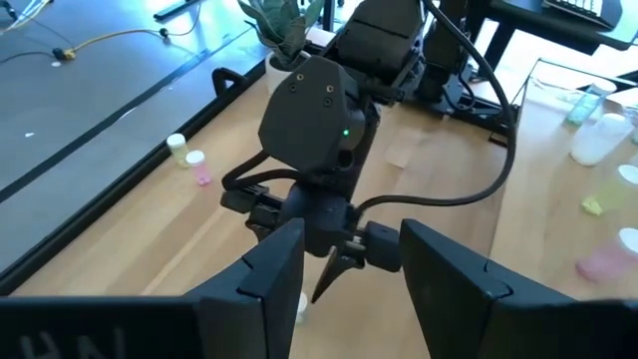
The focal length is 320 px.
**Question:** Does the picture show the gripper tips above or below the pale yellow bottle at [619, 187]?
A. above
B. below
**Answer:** B

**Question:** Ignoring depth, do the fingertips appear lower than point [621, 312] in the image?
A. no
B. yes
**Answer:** A

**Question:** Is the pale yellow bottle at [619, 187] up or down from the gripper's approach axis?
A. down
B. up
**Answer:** A

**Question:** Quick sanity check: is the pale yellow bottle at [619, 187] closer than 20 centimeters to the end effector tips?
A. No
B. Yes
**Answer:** A

